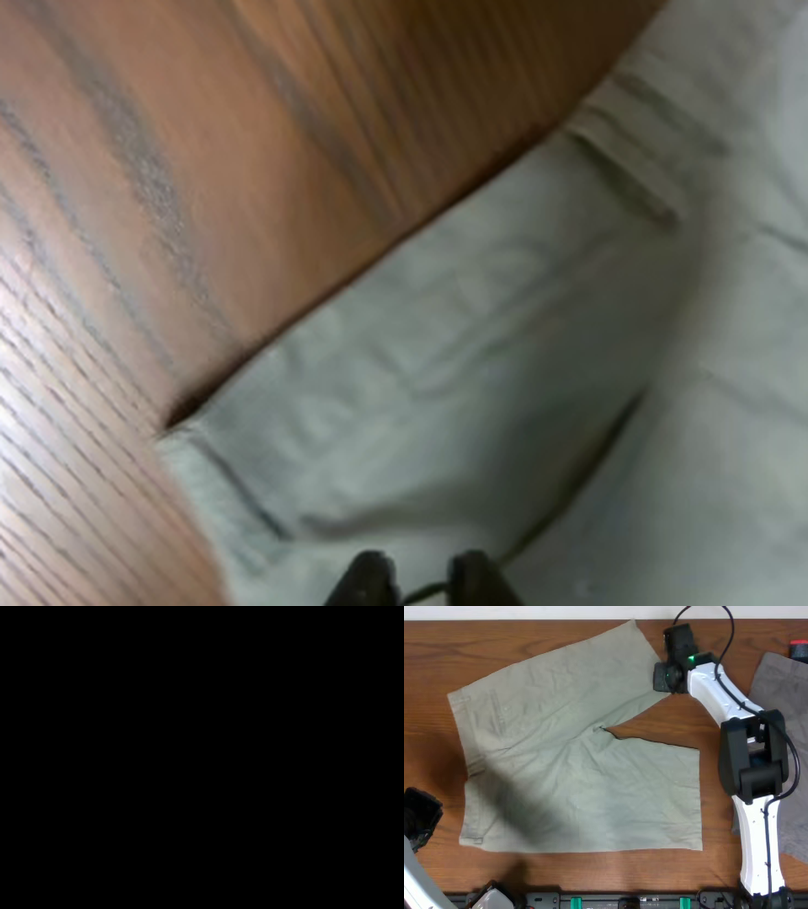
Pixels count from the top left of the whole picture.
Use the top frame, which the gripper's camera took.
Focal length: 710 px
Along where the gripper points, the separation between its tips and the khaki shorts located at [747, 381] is 18 centimetres.
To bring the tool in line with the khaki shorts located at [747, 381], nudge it right.
